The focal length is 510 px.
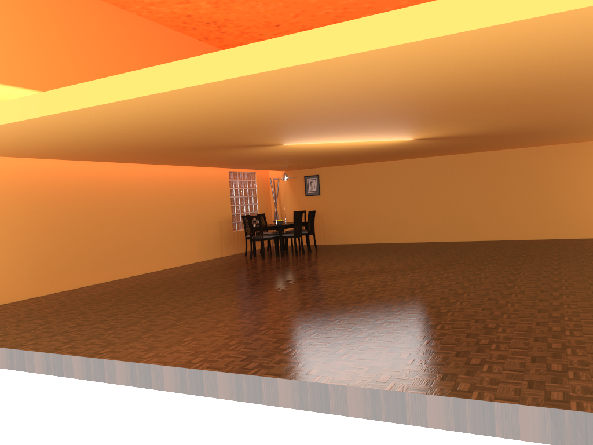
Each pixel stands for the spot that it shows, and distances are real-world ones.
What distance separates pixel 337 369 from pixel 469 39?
6.25 feet

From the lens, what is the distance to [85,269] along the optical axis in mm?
7243

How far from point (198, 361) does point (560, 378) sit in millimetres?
2103

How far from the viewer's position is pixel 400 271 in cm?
669

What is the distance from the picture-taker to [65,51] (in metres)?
7.08

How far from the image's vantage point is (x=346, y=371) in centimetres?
296

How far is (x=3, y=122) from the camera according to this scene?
3.85 metres

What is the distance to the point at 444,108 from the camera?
175 inches

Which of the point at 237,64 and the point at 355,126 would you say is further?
the point at 355,126

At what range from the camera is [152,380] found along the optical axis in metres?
3.34

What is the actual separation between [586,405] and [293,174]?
383 inches

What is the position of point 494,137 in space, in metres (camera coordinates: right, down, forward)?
(2.80, -1.20, 7.27)

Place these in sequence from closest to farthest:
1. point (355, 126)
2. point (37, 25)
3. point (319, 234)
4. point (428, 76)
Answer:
point (428, 76) < point (355, 126) < point (37, 25) < point (319, 234)

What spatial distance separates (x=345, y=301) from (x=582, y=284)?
91.6 inches

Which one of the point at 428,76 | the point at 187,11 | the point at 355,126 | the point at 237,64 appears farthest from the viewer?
the point at 187,11

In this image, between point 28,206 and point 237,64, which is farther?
point 28,206

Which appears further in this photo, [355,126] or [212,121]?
[355,126]

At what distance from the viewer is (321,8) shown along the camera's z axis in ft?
28.2

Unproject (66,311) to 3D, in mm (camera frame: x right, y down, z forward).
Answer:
(-2427, 937, 5415)

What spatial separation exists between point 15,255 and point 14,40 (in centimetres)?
268

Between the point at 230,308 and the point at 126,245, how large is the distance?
3591 mm

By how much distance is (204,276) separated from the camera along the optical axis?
7.44 meters

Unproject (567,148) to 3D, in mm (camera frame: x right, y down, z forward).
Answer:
(4861, -1336, 9220)
